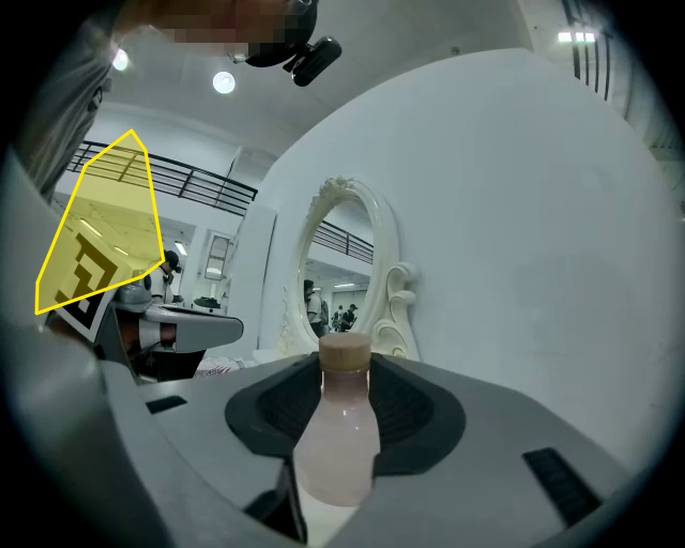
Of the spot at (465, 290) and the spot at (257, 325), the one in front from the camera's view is the spot at (465, 290).
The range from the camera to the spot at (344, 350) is 3.7 inches.
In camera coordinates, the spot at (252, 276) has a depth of 45.4 inches.
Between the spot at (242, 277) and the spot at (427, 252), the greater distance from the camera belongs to the spot at (242, 277).
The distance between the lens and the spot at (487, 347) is 8.6 inches.
